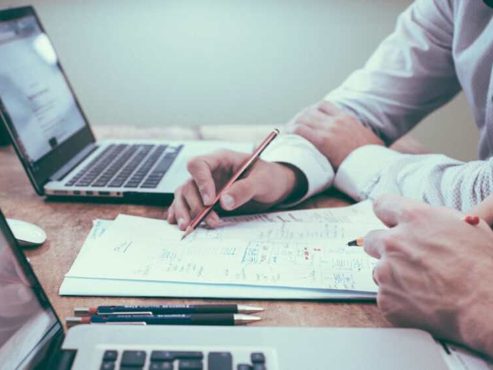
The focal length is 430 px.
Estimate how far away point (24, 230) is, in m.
0.59
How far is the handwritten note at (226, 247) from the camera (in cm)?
53.6
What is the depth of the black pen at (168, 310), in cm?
43.4
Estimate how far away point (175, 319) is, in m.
0.42
